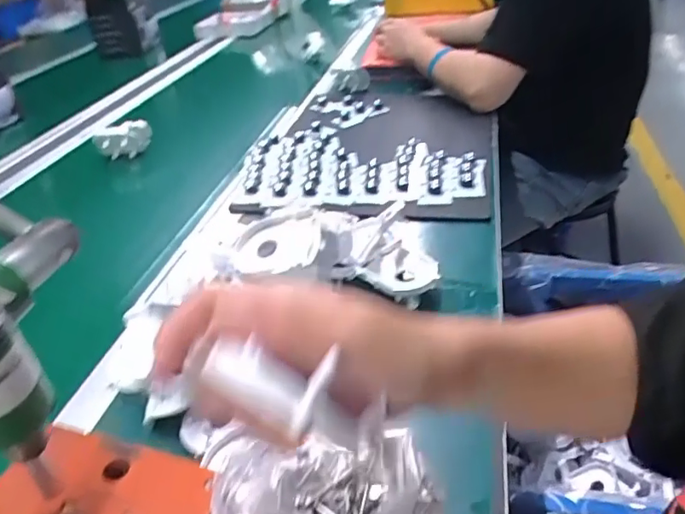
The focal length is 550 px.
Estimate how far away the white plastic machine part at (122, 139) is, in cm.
96.1
